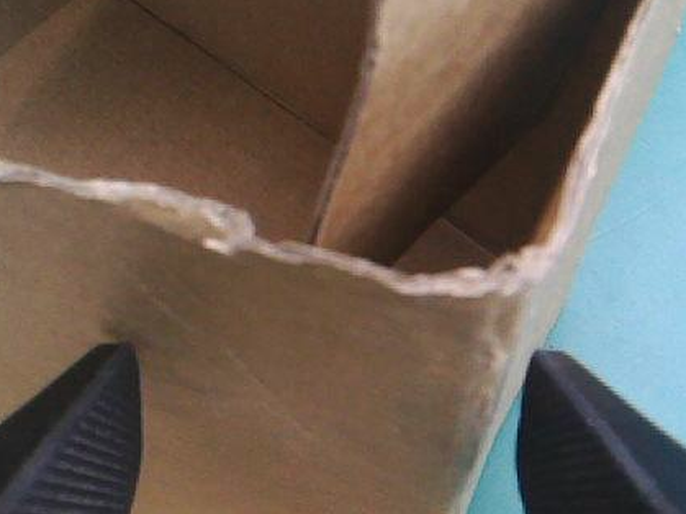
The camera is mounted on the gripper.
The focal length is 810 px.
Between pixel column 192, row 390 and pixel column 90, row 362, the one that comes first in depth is pixel column 90, row 362.
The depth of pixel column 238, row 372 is 11.8 centimetres.
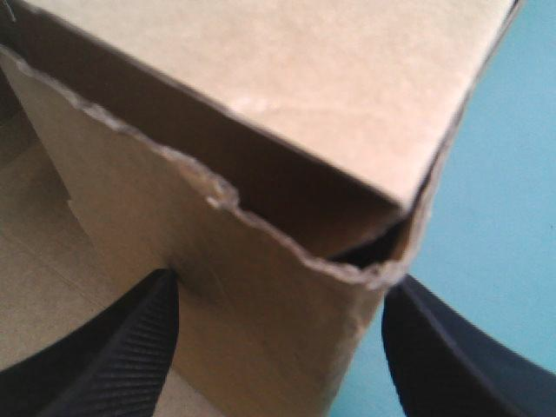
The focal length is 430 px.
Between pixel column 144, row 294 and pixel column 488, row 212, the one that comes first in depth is pixel column 144, row 294.
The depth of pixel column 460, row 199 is 27.9 centimetres.
